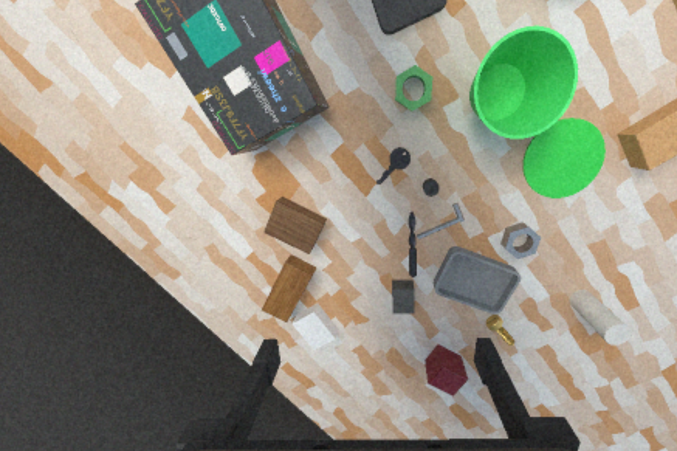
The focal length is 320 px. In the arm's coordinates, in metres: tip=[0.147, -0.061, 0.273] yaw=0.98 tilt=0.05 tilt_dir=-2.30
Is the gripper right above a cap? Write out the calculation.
Cap: pixel (431, 186)
Going straight down, the gripper lands at: (387, 207)
Gap right in the image ≈ 0.053 m
Gap up in the image ≈ 0.031 m
Image right, in the arm's axes = (cos(yaw), sin(yaw)) = (cos(0.98), sin(0.98)) = (0.557, 0.830)
Image up, in the arm's axes = (-sin(yaw), cos(yaw)) = (-0.830, 0.557)
Move = gap right × image right + gap up × image up = 0.053 × (0.557, 0.830) + 0.031 × (-0.830, 0.557) = (0.004, 0.061) m
Target = tip + move = (0.147, -0.061) + (0.004, 0.061) = (0.151, 0.000) m
Length of the move = √(0.004² + 0.061²) = 0.061 m
Lined up (within 0.02 m)? 0.061 ≥ 0.02, so no
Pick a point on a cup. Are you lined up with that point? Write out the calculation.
Cup: pixel (525, 82)
Going straight down, the gripper lands at: (387, 207)
Gap right in the image ≈ 0.149 m
Gap up in the image ≈ 0.141 m
Image right, in the arm's axes = (cos(yaw), sin(yaw)) = (cos(0.98), sin(0.98)) = (0.557, 0.830)
Image up, in the arm's axes = (-sin(yaw), cos(yaw)) = (-0.830, 0.557)
Move = gap right × image right + gap up × image up = 0.149 × (0.557, 0.830) + 0.141 × (-0.830, 0.557) = (-0.034, 0.202) m
Target = tip + move = (0.147, -0.061) + (-0.034, 0.202) = (0.113, 0.141) m
Length of the move = √((-0.034)² + 0.202²) = 0.205 m
Lined up (within 0.02 m)? 0.205 ≥ 0.02, so no
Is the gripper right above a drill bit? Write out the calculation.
Drill bit: pixel (412, 247)
Going straight down, the gripper lands at: (387, 207)
Gap right in the image ≈ 0.034 m
Gap up in the image ≈ -0.051 m
Image right, in the arm's axes = (cos(yaw), sin(yaw)) = (cos(0.98), sin(0.98)) = (0.557, 0.830)
Image up, in the arm's axes = (-sin(yaw), cos(yaw)) = (-0.830, 0.557)
Move = gap right × image right + gap up × image up = 0.034 × (0.557, 0.830) + (-0.051) × (-0.830, 0.557) = (0.061, 0.000) m
Target = tip + move = (0.147, -0.061) + (0.061, 0.000) = (0.208, -0.061) m
Length of the move = √(0.061² + 0.000²) = 0.061 m
Lined up (within 0.02 m)? 0.061 ≥ 0.02, so no
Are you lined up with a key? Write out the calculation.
Key: pixel (395, 163)
Going straight down, the gripper lands at: (387, 207)
Gap right in the image ≈ 0.010 m
Gap up in the image ≈ 0.056 m
Image right, in the arm's axes = (cos(yaw), sin(yaw)) = (cos(0.98), sin(0.98)) = (0.557, 0.830)
Image up, in the arm's axes = (-sin(yaw), cos(yaw)) = (-0.830, 0.557)
Move = gap right × image right + gap up × image up = 0.010 × (0.557, 0.830) + 0.056 × (-0.830, 0.557) = (-0.041, 0.039) m
Target = tip + move = (0.147, -0.061) + (-0.041, 0.039) = (0.106, -0.022) m
Length of the move = √((-0.041)² + 0.039²) = 0.057 m
Lined up (within 0.02 m)? 0.057 ≥ 0.02, so no
